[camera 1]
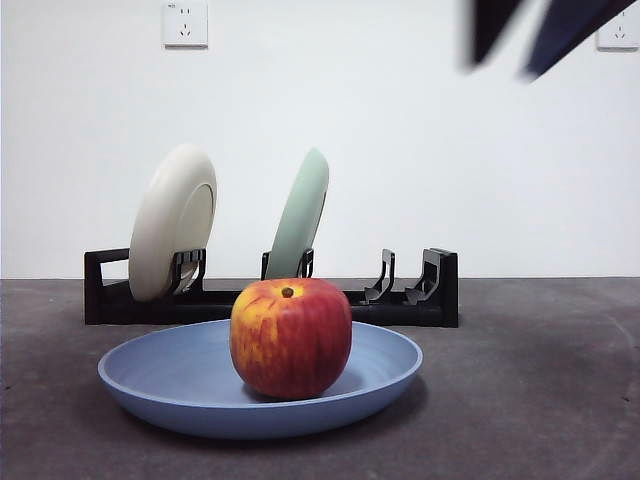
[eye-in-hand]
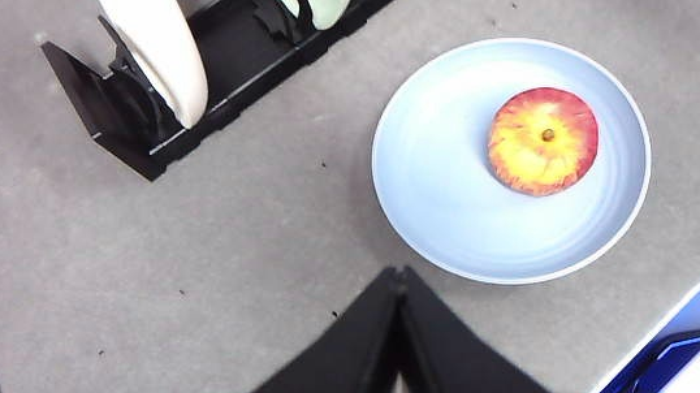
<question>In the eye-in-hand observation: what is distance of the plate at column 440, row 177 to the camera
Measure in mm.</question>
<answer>It's roughly 451 millimetres from the lens.</answer>
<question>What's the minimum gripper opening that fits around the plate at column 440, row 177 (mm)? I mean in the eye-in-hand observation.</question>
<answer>Close to 199 millimetres.</answer>
